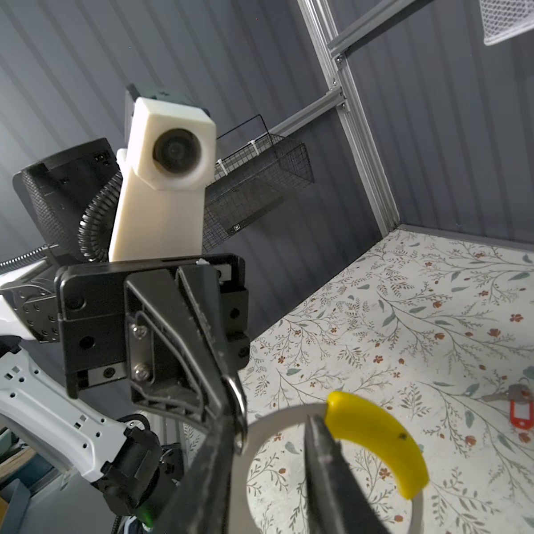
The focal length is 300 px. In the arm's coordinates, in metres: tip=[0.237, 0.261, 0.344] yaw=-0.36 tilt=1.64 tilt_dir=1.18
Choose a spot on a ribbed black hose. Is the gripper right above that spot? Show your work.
Ribbed black hose: at (99, 216)
Going straight down, the gripper lands: below the image
Offset right in the image ≈ -0.085 m
Offset up in the image ≈ 0.125 m
Image right, in the arm's axes = (cos(yaw), sin(yaw)) = (cos(-0.36), sin(-0.36)) = (0.936, -0.352)
Image up, in the arm's axes = (-sin(yaw), cos(yaw)) = (0.352, 0.936)
Move = offset right × image right + offset up × image up = -0.085 × (0.936, -0.352) + 0.125 × (0.352, 0.936) = (-0.036, 0.147) m
Goal = tip + move = (0.237, 0.261) + (-0.036, 0.147) = (0.201, 0.408) m
Distance to move = √((-0.036)² + 0.147²) = 0.151 m
Lined up (within 0.02 m)? 0.151 ≥ 0.02, so no
